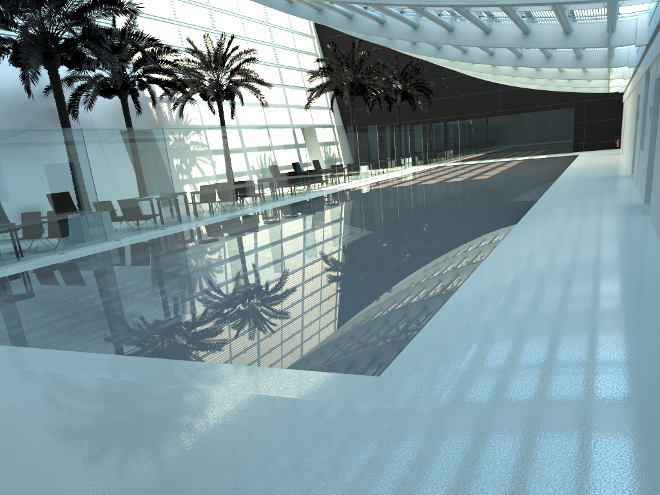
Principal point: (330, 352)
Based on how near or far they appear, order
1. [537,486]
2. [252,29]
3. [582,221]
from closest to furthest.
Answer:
[537,486], [582,221], [252,29]

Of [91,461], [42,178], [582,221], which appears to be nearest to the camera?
[91,461]

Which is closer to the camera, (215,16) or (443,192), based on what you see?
(443,192)

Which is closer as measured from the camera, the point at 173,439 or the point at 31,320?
the point at 173,439

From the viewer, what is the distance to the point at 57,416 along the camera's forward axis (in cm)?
401

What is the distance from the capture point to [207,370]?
15.4 feet

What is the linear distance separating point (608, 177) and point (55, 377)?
57.5 feet

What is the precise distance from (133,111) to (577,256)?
852 inches

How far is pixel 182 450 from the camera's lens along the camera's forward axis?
131 inches

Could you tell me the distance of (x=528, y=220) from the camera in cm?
1080

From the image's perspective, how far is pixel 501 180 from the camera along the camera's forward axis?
2097cm

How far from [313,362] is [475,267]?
3.66 metres

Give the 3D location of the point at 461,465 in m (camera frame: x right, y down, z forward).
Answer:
(0.68, 0.58, 2.91)

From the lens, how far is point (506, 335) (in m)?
4.70

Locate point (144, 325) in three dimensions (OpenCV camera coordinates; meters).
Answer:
(-2.08, -0.29, 6.28)

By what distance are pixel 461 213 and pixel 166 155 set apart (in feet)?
27.5

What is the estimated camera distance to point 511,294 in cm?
586

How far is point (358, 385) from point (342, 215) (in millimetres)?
11433

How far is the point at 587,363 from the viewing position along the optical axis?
3.98 meters

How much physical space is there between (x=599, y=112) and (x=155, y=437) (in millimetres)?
39114

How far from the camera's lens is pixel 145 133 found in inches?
589

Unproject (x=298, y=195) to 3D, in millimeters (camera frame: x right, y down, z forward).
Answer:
(-1284, -6298, 22620)
